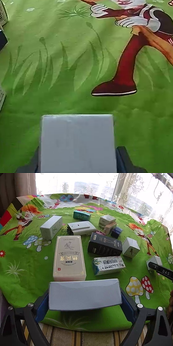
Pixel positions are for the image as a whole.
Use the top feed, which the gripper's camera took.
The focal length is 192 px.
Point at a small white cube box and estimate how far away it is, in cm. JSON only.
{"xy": [77, 145], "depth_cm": 9.6}
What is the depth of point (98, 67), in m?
0.183
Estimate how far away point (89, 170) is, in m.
0.090
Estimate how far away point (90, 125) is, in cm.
10.1
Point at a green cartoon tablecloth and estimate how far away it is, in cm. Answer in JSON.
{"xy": [141, 68], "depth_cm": 17.8}
